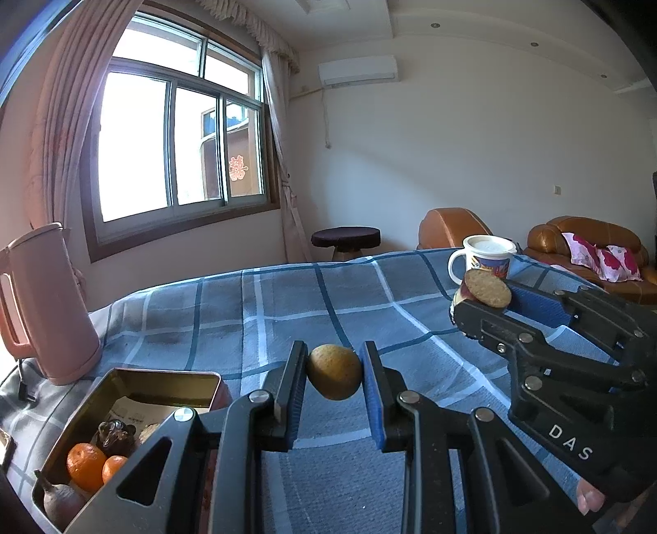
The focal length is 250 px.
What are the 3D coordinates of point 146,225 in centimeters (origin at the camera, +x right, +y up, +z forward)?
(-98.1, 30.7, 105.7)

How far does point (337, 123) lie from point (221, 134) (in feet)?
4.149

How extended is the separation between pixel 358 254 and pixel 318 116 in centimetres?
155.2

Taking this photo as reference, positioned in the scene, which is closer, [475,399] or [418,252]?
[475,399]

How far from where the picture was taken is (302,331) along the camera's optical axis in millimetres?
336

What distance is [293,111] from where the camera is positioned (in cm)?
229.3

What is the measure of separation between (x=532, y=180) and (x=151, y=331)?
3.040 m

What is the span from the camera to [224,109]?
1493 millimetres

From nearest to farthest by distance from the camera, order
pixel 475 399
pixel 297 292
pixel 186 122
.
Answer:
pixel 475 399
pixel 297 292
pixel 186 122

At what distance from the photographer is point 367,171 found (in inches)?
92.88

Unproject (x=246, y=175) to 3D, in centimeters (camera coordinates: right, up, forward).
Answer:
(-76.3, 98.1, 205.3)

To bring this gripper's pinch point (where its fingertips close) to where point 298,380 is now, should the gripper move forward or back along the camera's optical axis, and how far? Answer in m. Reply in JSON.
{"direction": "back", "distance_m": 0.038}

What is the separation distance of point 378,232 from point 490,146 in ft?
5.004

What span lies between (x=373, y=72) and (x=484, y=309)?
106.68 inches

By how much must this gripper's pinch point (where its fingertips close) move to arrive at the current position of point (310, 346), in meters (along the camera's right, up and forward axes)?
(-0.025, -0.043, 0.177)

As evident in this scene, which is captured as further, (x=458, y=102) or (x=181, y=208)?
(x=458, y=102)

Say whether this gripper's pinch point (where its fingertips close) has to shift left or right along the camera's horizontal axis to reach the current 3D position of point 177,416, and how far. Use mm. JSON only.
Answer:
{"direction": "left", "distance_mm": 50}

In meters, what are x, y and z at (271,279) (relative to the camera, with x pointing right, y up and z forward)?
(-0.099, 0.006, 0.413)

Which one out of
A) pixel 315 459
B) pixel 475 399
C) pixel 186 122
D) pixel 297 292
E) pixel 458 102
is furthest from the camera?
pixel 458 102

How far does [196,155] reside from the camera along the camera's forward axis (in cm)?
140.3

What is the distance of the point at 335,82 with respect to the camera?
6.540 ft

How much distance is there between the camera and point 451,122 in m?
1.911

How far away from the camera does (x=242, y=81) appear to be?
5.756 feet

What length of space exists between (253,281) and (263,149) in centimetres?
217.0

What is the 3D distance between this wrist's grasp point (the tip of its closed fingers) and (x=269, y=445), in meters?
0.069

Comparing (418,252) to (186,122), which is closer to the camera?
(418,252)

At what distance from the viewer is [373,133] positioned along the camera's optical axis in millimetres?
2189
